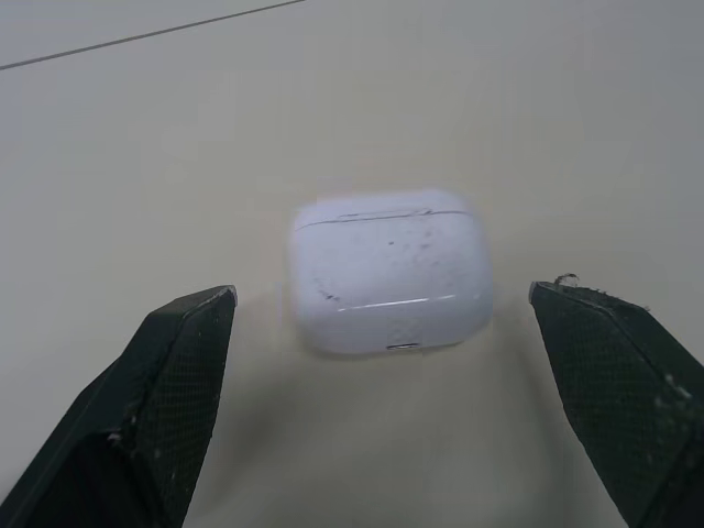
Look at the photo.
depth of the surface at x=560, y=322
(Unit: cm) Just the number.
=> 8.6
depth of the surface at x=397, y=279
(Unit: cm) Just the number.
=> 9.6
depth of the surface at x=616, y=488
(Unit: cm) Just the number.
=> 6.9
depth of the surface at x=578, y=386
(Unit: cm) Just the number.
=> 8.0
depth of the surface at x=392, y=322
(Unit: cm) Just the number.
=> 9.7
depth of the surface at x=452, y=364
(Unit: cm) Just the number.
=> 10.4
